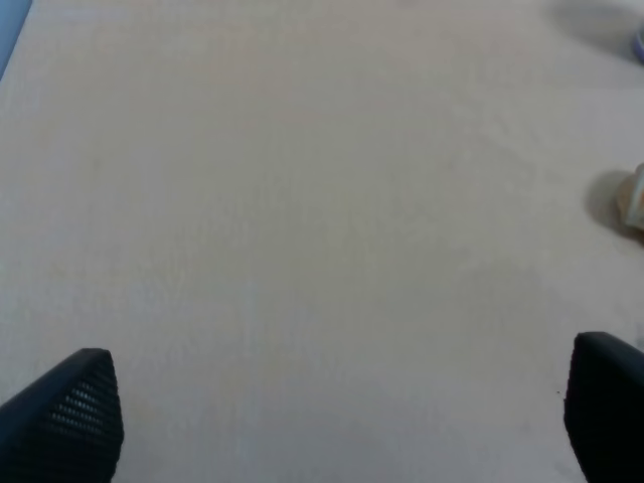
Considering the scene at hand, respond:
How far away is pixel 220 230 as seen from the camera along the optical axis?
1.399ft

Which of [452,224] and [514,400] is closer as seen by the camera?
[514,400]

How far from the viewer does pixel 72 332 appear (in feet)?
1.27

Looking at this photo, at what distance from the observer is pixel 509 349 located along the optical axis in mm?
381

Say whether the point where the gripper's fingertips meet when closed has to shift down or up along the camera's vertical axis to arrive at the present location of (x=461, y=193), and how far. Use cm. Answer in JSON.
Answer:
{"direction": "up", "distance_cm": 6.3}

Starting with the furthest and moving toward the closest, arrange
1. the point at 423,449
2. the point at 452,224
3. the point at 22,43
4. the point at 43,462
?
the point at 22,43, the point at 452,224, the point at 423,449, the point at 43,462

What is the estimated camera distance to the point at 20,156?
460mm

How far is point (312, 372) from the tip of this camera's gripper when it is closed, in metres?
0.26

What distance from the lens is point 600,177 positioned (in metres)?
0.45

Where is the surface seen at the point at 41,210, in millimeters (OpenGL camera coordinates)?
(-199, 22, -434)

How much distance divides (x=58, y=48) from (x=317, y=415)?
0.38m

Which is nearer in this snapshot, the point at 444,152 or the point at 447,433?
the point at 447,433

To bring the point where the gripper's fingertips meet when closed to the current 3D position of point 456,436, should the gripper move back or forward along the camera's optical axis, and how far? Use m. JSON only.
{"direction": "forward", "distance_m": 0.233}

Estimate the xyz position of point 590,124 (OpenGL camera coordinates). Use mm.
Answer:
(205, 92, -480)

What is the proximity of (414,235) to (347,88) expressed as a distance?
0.489ft

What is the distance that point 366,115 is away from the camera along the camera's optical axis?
1.590ft

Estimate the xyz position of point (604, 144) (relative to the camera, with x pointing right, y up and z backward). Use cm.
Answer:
(21.2, 7.5, -47.0)

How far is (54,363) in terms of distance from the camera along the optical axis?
375 millimetres

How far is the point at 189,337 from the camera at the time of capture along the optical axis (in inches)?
15.12

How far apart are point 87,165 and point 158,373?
0.18 meters

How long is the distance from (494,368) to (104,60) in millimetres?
392

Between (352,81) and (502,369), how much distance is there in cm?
26.1

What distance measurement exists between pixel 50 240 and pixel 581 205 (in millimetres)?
370

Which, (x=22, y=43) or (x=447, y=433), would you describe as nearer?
(x=447, y=433)

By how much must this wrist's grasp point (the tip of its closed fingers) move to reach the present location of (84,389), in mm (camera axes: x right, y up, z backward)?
(-44, 3, 16)

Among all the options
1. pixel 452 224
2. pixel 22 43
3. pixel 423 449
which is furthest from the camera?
pixel 22 43

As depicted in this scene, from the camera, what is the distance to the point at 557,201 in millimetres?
441
